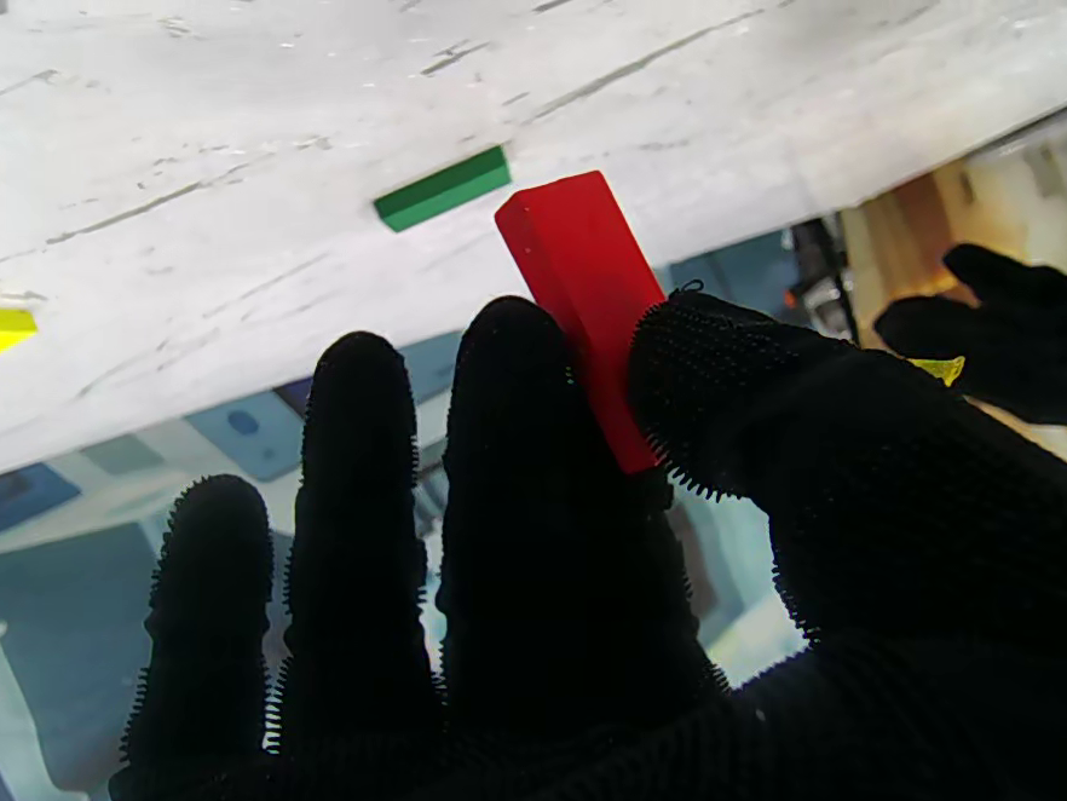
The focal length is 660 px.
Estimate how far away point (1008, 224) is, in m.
1.576
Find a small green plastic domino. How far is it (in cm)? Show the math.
Location: (448, 189)
Endpoints: (381, 218), (506, 163)
Apparent span = √((506 - 381)² + (218 - 163)²) = 137 px
Real span ≈ 4.1 cm
Depth = focal length · real span / apparent span = 660 · 4.1 / 137 = 19.8 cm
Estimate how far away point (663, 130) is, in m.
0.240
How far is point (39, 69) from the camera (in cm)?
9.9
